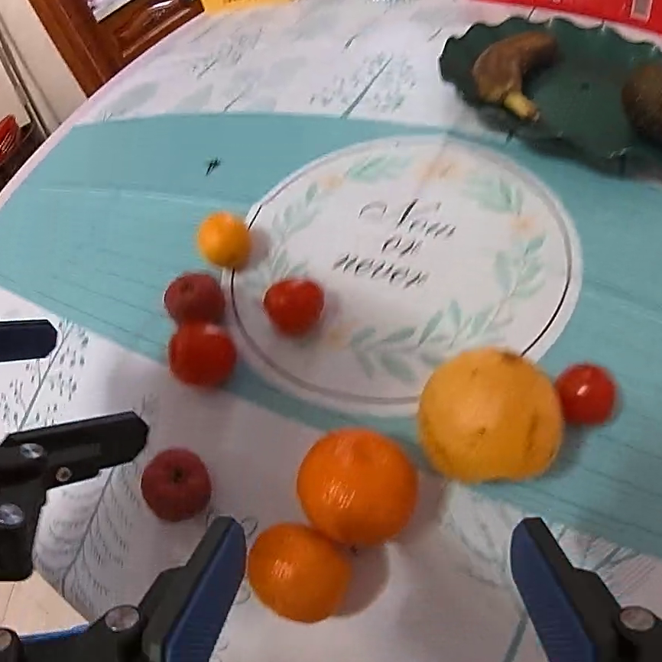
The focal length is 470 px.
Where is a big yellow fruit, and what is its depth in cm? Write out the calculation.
Location: (489, 414)
Endpoints: (416, 419), (561, 410)
Span in the image = sqrt((561 - 416)**2 + (419 - 410)**2) = 145 px
Physical span ~ 5.1 cm
Distance from the camera = focal length * physical span / span in the image = 470 * 5.1 / 145 = 16.5 cm
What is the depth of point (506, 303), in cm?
22.2
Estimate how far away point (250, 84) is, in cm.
36.2
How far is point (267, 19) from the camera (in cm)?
45.0
